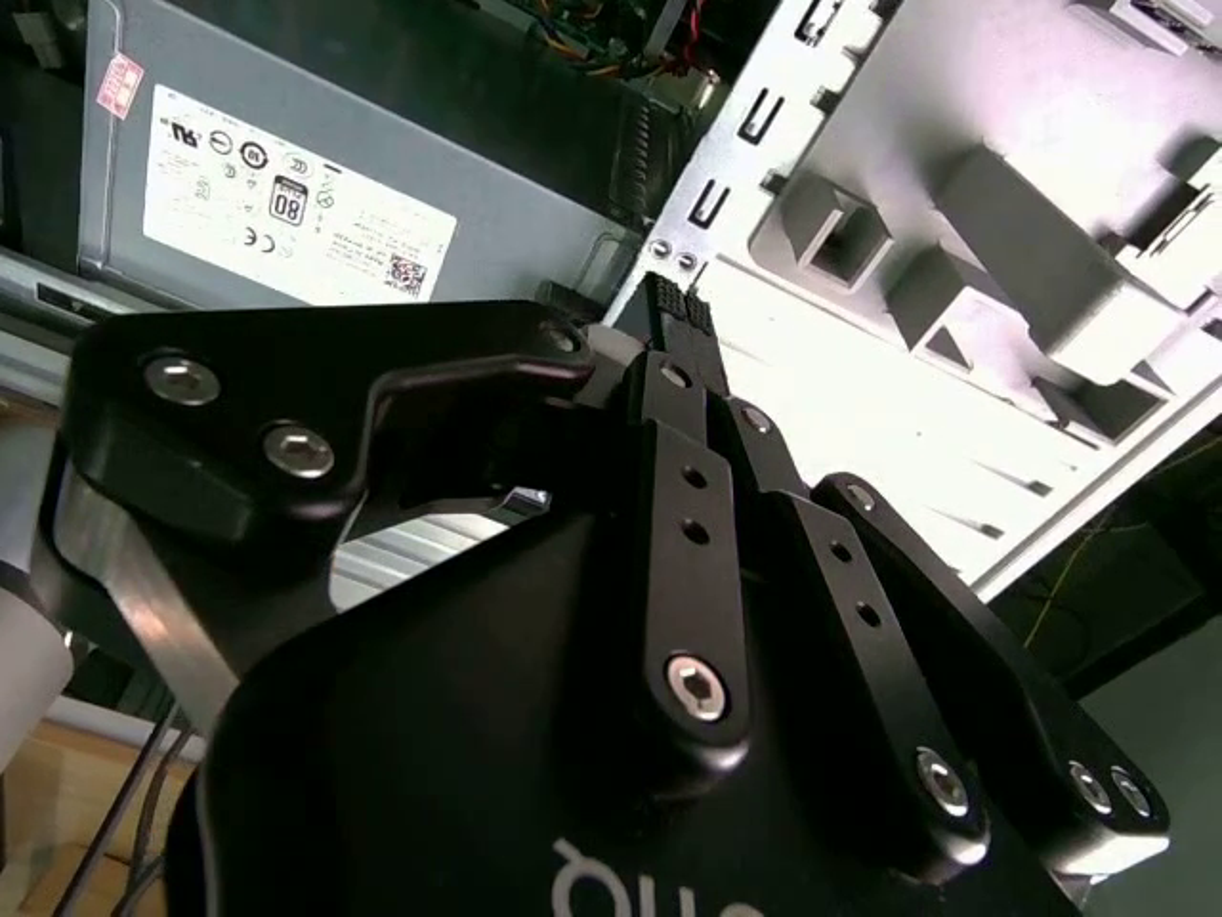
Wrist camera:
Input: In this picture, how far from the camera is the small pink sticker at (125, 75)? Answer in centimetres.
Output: Approx. 18.0 cm.
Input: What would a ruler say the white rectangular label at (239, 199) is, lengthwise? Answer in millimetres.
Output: Approx. 77 mm.
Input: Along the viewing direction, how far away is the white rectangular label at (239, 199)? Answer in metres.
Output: Approx. 0.198 m.
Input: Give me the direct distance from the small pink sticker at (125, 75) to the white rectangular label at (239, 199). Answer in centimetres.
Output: Approx. 3.6 cm.
